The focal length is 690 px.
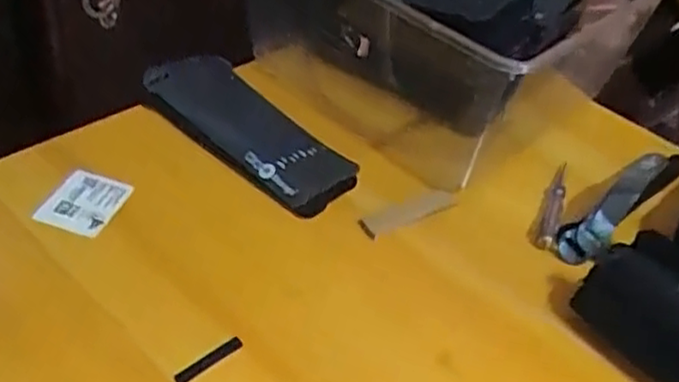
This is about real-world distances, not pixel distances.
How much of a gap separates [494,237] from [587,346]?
0.116 m

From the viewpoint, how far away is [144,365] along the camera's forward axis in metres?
0.410

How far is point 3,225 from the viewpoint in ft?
1.529

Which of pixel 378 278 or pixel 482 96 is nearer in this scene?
pixel 378 278

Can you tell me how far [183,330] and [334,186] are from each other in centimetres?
16.1

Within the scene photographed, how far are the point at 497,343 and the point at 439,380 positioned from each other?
0.160 ft

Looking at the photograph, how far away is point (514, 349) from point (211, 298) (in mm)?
199

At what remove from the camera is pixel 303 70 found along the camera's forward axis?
0.648 meters

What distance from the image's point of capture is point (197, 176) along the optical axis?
54.4 cm

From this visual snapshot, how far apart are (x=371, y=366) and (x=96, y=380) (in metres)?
0.163

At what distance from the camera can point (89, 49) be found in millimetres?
629

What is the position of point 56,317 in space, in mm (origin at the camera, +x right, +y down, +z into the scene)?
(-173, 77, 419)

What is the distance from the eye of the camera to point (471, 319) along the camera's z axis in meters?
0.458

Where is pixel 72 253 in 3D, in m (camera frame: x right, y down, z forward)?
(-0.179, 0.042, 0.459)

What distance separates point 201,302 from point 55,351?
91 millimetres

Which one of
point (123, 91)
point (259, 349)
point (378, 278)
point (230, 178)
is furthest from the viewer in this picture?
point (123, 91)

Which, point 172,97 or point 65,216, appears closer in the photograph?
point 65,216

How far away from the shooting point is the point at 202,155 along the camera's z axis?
55.3 cm

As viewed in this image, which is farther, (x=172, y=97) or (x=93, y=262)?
(x=172, y=97)

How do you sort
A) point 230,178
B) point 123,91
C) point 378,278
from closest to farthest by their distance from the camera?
point 378,278 → point 230,178 → point 123,91

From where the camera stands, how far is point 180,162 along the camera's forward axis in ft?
1.803

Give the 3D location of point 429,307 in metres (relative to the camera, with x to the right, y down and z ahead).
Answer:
(0.061, 0.078, 0.459)

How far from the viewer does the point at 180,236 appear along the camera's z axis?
1.603ft
